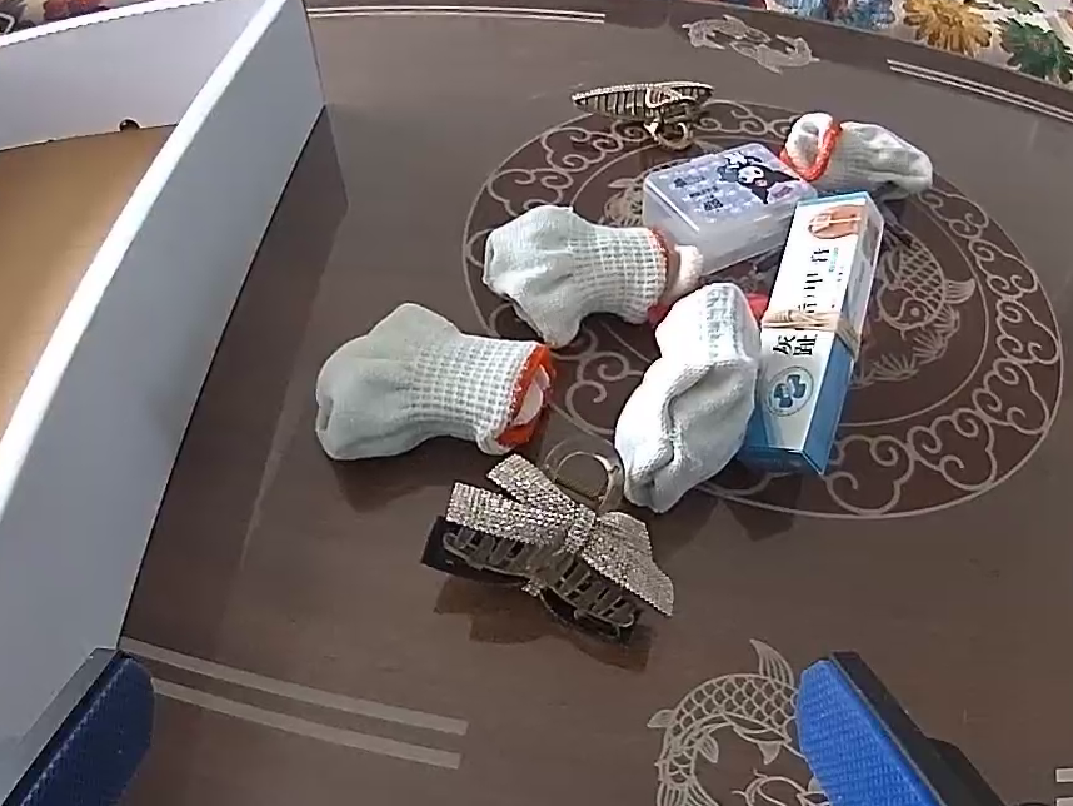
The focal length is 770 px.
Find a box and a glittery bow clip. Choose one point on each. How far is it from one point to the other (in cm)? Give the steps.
Box: pixel (812, 328), depth ≈ 31.3 cm
Glittery bow clip: pixel (534, 531), depth ≈ 26.4 cm
Gap in the image plane ≈ 15.2 cm
Depth gap = 31.3 − 26.4 = 4.9 cm
Total distance = √(gap in the image plane² + depth gap²) = √(15.2² + 4.9²) = 16.0 cm
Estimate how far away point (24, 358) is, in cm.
40.3
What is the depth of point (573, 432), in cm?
35.2
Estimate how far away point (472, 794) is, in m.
0.265
